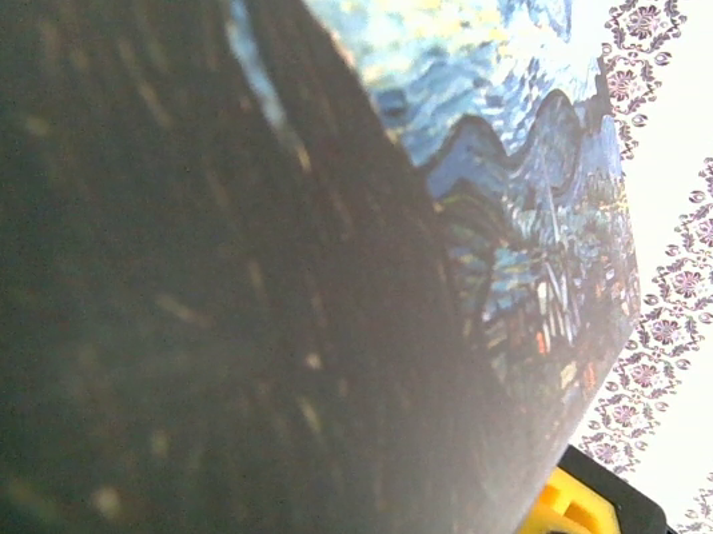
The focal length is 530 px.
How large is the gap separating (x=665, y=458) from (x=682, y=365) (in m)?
0.125

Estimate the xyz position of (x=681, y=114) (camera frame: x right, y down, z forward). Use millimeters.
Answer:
(325, -153, 528)

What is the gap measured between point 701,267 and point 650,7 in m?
0.267

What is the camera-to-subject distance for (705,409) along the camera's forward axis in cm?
58.2

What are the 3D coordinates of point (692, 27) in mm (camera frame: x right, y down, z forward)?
(321, -229, 508)

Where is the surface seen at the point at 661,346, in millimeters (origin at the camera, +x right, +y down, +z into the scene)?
(344, 89, 589)

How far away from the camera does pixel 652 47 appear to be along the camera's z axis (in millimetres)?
527

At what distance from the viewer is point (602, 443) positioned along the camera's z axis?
25.69 inches

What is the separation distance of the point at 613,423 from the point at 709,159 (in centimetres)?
32.2

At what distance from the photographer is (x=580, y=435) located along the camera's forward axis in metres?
0.664

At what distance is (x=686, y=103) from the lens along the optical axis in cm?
52.4

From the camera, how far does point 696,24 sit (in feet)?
1.658

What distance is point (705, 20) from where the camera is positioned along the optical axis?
50.1 cm

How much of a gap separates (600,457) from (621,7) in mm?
519

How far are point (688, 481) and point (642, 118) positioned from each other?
424 millimetres

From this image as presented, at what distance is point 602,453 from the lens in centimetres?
65.3

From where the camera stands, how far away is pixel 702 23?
1.650 feet
